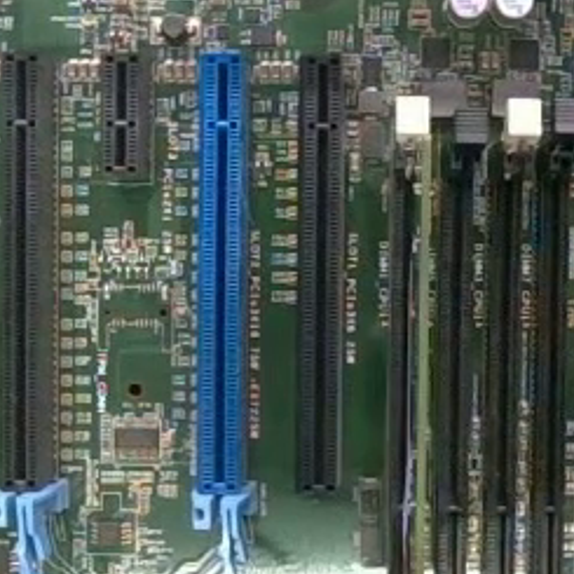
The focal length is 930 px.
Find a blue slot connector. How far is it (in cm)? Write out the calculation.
Location: (223, 73)
Endpoints: (220, 498), (227, 53)
Span in pixels = sqrt((227 - 220)^2 + (498 - 53)^2) = 445 px
Actual span: about 9.1 cm
Distance = focal length * actual span / span in pixels = 930 * 9.1 / 445 = 19.0 cm
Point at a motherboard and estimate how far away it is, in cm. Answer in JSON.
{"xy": [287, 254], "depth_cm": 19.8}
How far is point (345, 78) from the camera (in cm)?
19.7
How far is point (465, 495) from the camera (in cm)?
19.7
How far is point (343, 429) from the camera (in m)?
0.198
